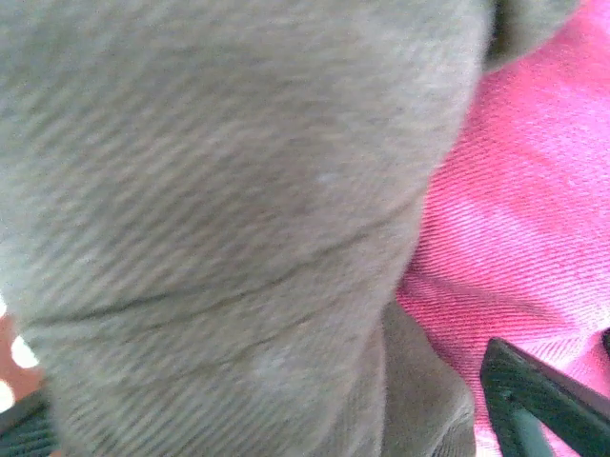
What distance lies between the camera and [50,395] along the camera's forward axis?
0.064 meters

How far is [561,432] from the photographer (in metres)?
0.068

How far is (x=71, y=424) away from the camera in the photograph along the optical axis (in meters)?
0.063

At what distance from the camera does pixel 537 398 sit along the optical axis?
2.95 inches

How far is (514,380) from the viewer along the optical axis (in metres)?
0.083

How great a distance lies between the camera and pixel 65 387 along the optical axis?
6.2 cm

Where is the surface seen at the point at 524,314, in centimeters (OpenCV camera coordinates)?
(6.7, 2.5, 11.2)

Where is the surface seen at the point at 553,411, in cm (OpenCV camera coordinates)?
(4.7, 3.4, 7.0)

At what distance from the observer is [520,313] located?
11.3 cm

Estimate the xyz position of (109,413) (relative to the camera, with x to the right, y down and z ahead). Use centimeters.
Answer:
(-3.4, 3.2, 6.5)

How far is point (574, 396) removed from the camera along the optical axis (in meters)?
0.065

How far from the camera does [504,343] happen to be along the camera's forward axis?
89 mm
